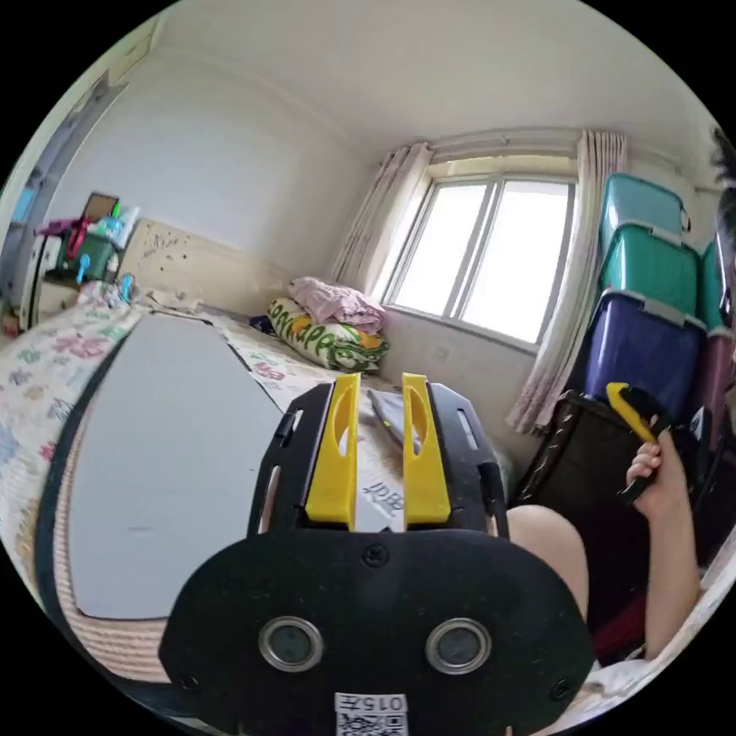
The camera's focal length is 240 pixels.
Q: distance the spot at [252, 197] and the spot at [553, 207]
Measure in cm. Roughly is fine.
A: Approx. 324cm.
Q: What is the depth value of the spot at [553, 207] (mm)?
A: Approx. 1555mm.
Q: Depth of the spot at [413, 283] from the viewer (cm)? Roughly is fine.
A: Approx. 261cm.
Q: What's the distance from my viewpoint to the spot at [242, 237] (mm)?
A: Approx. 2272mm.
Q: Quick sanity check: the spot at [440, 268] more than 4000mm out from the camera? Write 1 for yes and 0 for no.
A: 0
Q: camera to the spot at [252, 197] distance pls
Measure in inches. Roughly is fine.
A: Approx. 85in.
